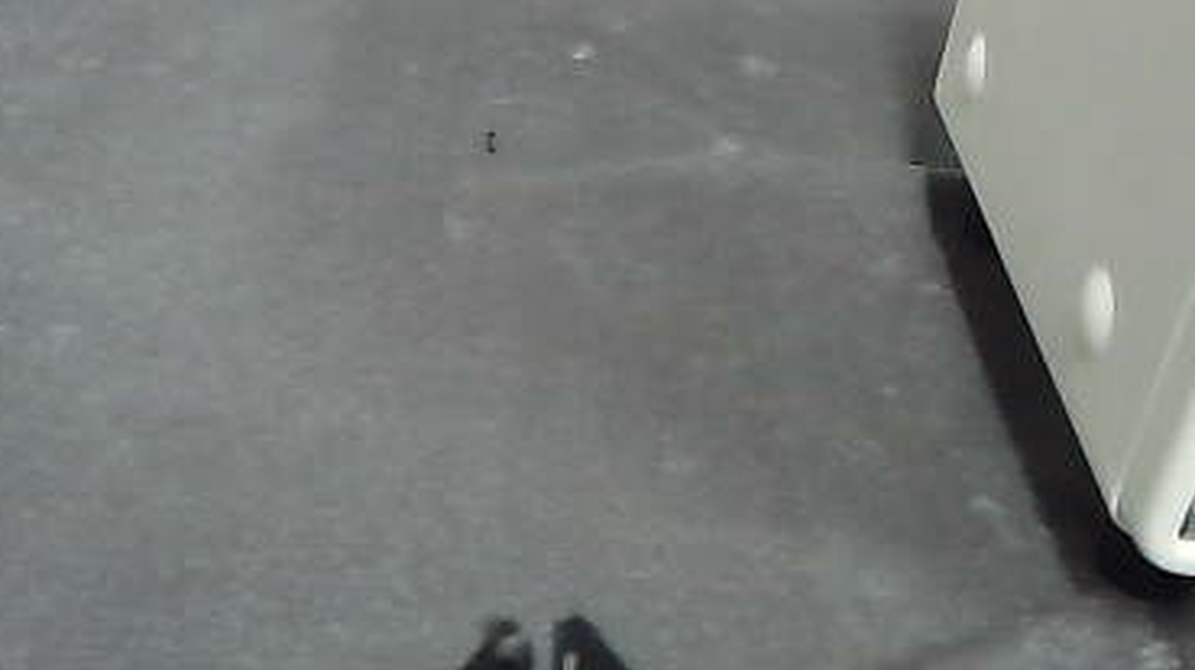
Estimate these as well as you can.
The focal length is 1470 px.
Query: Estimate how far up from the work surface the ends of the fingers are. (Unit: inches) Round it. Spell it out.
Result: Five inches.
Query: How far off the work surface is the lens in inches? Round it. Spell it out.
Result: Eight inches.
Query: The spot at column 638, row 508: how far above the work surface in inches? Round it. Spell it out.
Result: Zero inches.
